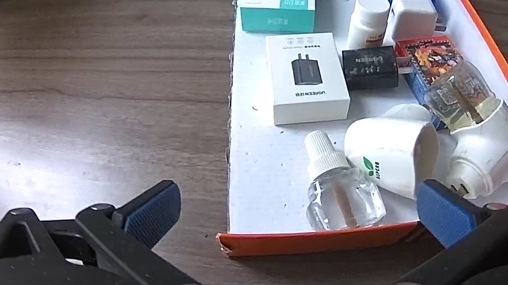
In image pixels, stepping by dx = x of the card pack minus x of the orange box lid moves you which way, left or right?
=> left
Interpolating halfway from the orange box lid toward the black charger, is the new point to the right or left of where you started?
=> left
